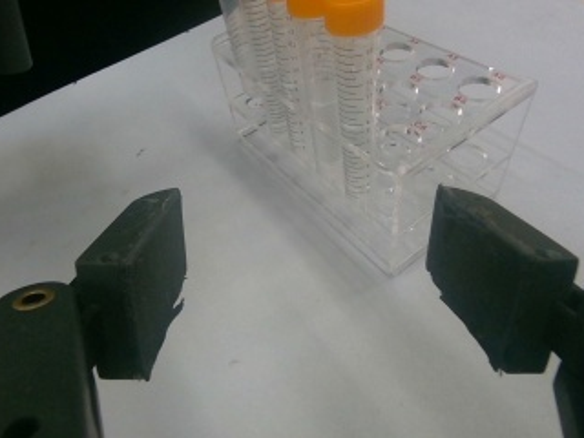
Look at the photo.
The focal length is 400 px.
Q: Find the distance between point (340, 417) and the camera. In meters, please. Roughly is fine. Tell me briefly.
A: Along the camera's viewing axis, point (340, 417) is 0.16 m out.
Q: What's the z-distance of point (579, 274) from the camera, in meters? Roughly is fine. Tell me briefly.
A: The distance between the lens and point (579, 274) is 0.19 m.
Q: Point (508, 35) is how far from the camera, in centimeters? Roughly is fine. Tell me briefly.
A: Looking through the camera, point (508, 35) is about 32 cm away.
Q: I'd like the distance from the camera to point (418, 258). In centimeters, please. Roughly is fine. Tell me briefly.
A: The depth of point (418, 258) is 21 cm.
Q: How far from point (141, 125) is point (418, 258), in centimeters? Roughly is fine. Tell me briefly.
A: The distance of point (418, 258) from point (141, 125) is about 24 cm.
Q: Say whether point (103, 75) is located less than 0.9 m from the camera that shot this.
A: Yes.
